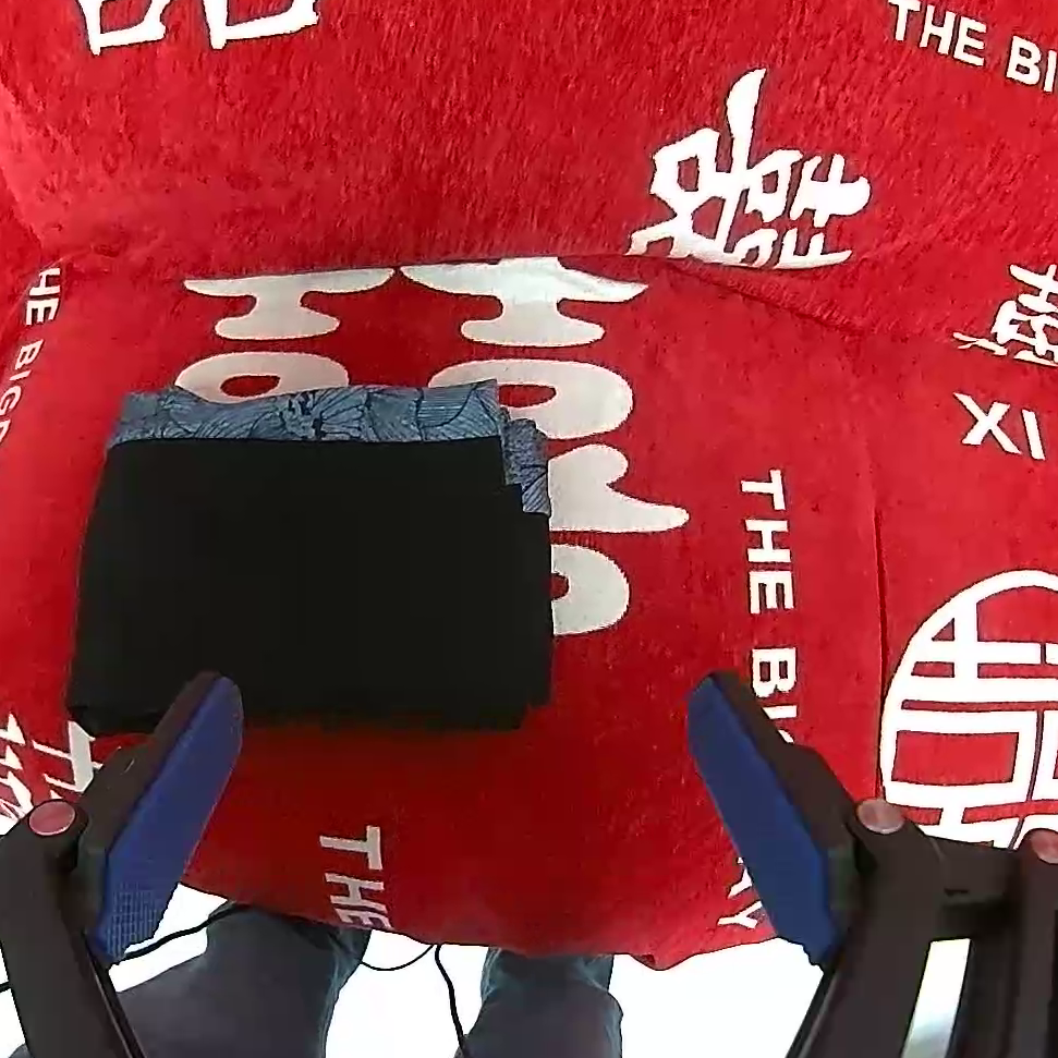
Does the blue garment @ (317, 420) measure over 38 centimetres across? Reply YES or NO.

NO

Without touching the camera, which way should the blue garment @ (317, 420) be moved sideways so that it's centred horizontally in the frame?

right

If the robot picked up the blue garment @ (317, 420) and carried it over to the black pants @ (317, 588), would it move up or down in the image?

down

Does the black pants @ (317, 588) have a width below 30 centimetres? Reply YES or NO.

YES

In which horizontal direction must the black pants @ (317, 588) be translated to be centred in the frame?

right

